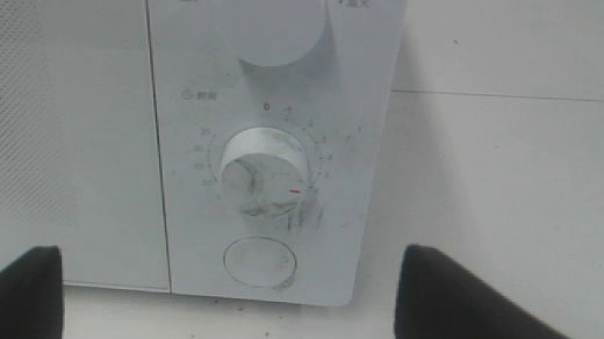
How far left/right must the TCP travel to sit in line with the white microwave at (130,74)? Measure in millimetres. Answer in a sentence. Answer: The off-center distance of the white microwave at (130,74) from the gripper centerline is 38 millimetres to the left.
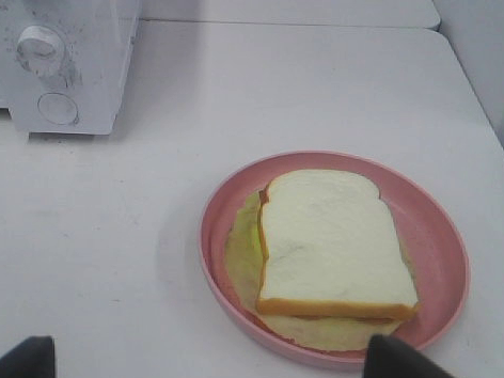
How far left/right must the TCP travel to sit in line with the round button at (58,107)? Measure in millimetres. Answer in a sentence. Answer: The off-center distance of the round button at (58,107) from the gripper centerline is 132 millimetres to the left.
